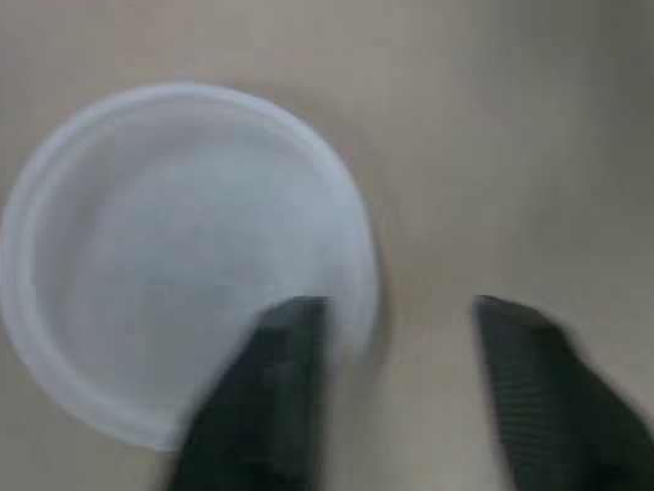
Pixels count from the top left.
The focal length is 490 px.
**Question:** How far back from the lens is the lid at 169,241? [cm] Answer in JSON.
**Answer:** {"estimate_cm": 10.4}

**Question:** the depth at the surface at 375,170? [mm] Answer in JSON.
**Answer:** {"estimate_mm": 103}

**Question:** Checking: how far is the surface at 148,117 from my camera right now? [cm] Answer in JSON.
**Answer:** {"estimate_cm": 10.0}

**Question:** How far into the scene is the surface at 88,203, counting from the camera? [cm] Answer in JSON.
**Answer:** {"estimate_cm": 10.1}

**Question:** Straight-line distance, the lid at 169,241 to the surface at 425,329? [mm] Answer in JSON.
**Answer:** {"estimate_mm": 56}

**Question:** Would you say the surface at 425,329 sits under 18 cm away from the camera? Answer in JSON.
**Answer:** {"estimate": true}

